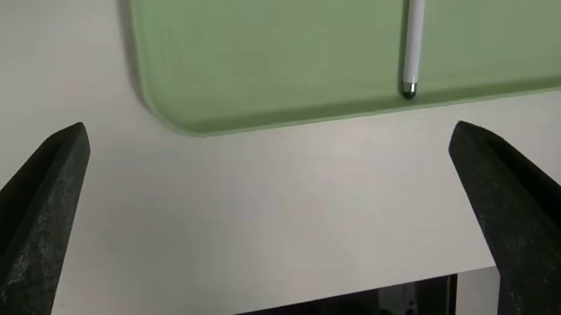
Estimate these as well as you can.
pixel (509,0)/pixel (417,306) closer to camera = pixel (509,0)
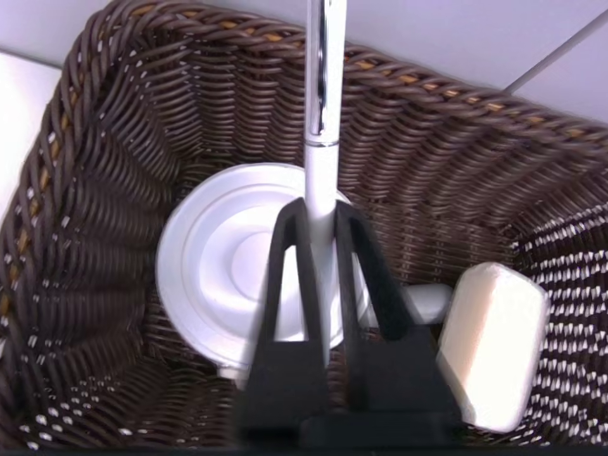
the cream block at (491,344)/the white pen at (322,190) closer to camera = the white pen
